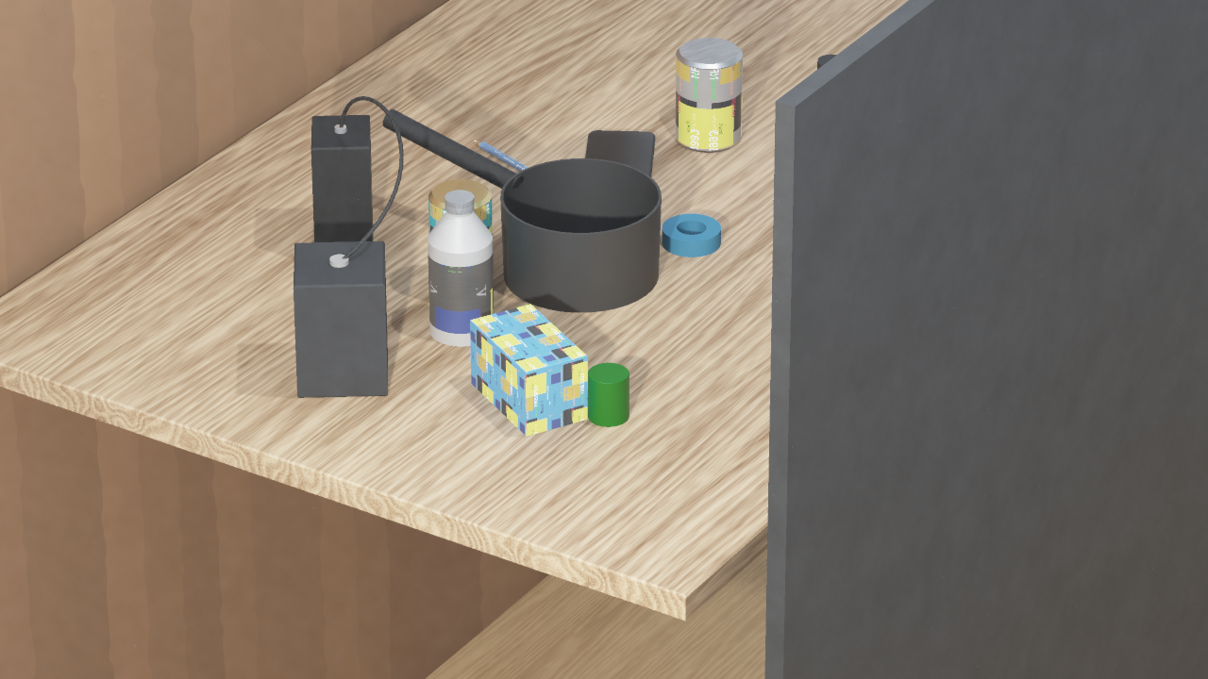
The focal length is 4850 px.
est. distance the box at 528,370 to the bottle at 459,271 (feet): 0.6
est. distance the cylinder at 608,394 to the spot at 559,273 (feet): 0.8
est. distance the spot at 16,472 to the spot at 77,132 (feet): 1.2
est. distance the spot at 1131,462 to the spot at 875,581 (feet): 1.9
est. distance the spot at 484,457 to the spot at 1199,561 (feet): 3.3
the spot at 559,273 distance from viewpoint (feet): 16.6
